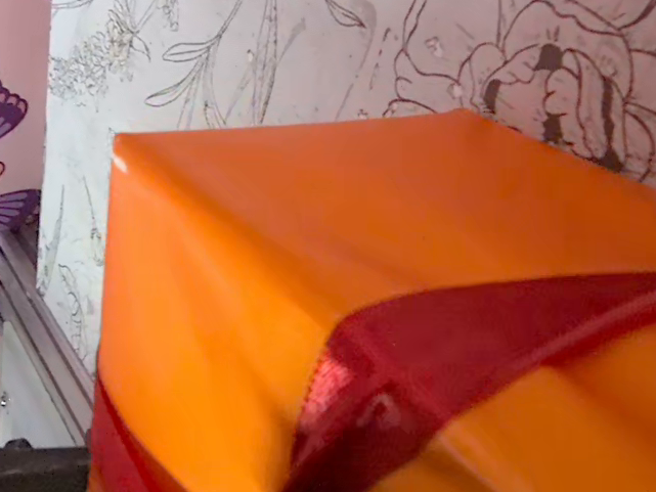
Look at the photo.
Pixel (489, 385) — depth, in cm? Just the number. 8.6
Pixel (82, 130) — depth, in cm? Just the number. 41.5
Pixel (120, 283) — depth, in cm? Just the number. 13.0
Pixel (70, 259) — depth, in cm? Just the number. 45.6
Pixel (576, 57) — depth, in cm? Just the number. 17.6
